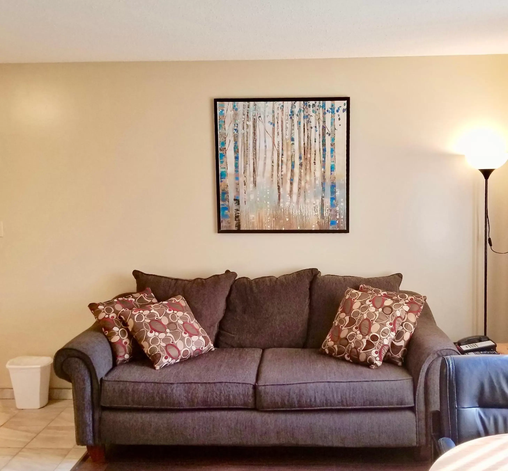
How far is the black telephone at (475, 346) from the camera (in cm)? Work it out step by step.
Edges: (455, 345), (496, 344)
Real size across the view ≈ 26.1 cm
Apparent size = √((496 − 455)² + (345 − 344)²) = 41 px
Focal length ≈ 490 px
Distance = focal length × real size / apparent size = 490 × 26.1 / 41 = 311.9 cm
